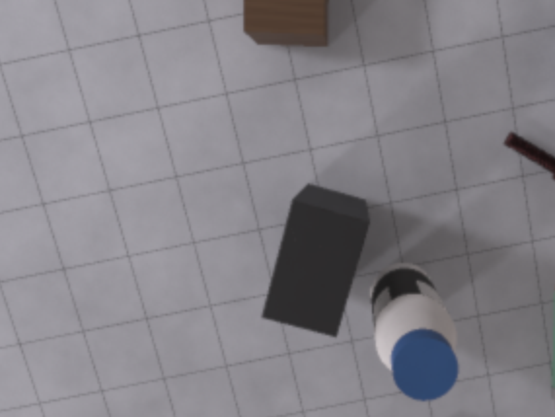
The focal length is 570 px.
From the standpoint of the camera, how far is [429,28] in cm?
34.4

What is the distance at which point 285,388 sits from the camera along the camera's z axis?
0.385m

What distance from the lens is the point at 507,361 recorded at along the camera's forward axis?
1.186ft

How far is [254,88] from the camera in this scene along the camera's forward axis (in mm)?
363

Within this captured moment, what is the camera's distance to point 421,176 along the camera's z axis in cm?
35.5

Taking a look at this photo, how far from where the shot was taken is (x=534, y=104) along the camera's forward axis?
0.340 metres

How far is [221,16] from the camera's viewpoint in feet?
1.183

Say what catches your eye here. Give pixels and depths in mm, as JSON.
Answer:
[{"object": "box", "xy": [318, 260], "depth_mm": 271}, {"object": "bottle", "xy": [413, 332], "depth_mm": 251}, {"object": "bolt", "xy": [544, 158], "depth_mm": 331}]

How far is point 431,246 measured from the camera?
0.359 metres
